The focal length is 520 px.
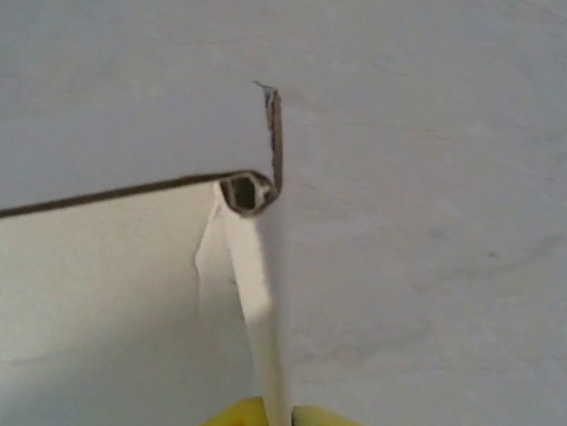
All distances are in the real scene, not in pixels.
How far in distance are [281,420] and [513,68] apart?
308 mm

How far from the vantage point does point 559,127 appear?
1.040 ft

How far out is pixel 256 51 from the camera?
320mm

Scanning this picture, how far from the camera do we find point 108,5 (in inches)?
12.75

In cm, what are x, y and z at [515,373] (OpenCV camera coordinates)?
(12.6, 8.7, 28.0)

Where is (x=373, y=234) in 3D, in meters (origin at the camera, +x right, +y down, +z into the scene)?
(0.051, 0.013, 0.295)

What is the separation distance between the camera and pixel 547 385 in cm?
27.9

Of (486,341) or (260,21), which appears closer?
(486,341)

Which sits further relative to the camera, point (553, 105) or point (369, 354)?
point (553, 105)

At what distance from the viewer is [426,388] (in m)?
0.28

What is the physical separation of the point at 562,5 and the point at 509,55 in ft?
0.17

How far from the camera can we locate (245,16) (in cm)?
32.6

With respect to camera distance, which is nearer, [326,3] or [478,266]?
[478,266]

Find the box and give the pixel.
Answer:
(266, 302)

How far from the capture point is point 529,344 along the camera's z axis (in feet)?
0.93

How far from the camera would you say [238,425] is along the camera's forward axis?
0.08 metres

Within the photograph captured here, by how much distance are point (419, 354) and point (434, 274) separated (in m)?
0.04

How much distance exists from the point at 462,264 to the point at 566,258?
0.06 meters
